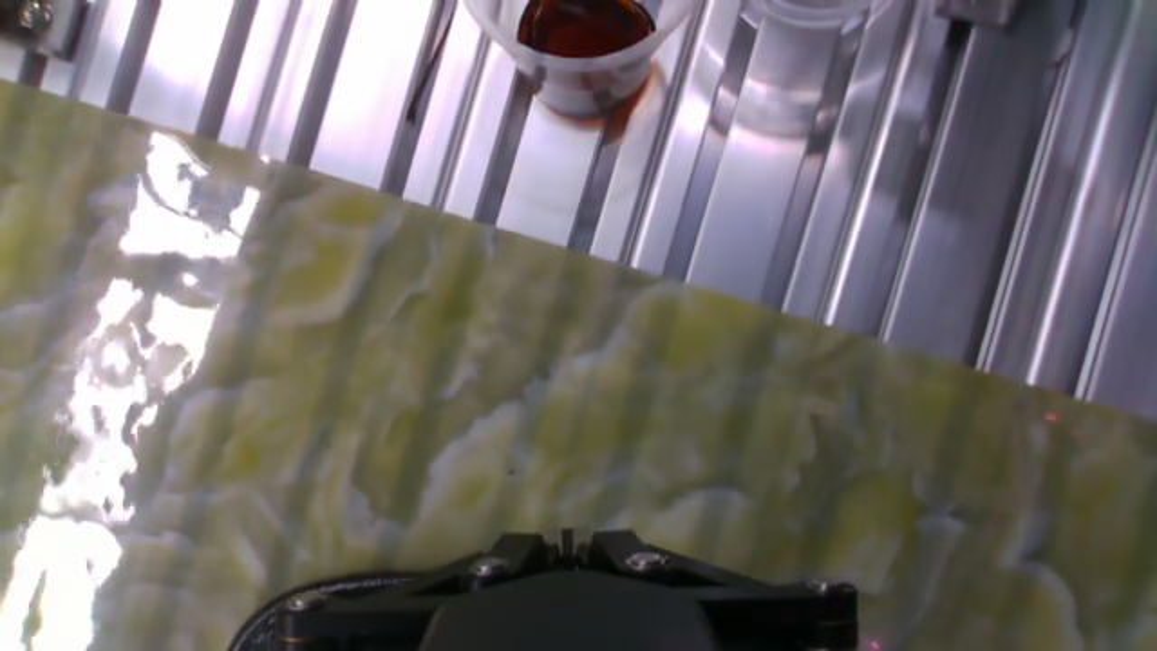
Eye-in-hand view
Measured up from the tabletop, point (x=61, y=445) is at 0.0 cm.
